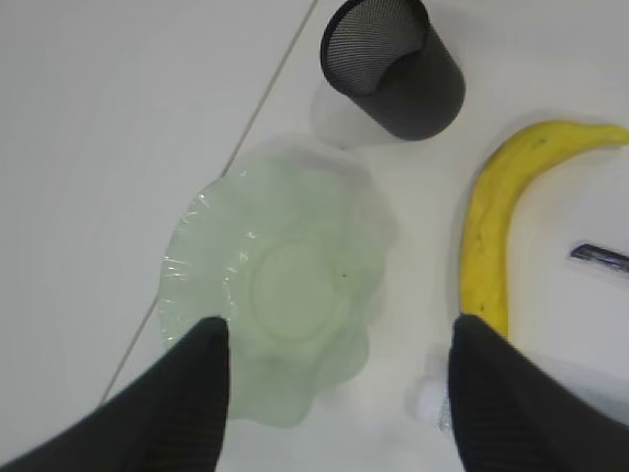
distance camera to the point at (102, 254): 62.5 cm
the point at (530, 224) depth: 39.9 cm
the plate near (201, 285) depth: 51.3 cm
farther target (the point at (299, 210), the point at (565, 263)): the point at (299, 210)
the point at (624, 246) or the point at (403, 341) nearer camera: the point at (624, 246)
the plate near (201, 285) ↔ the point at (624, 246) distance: 35.1 cm
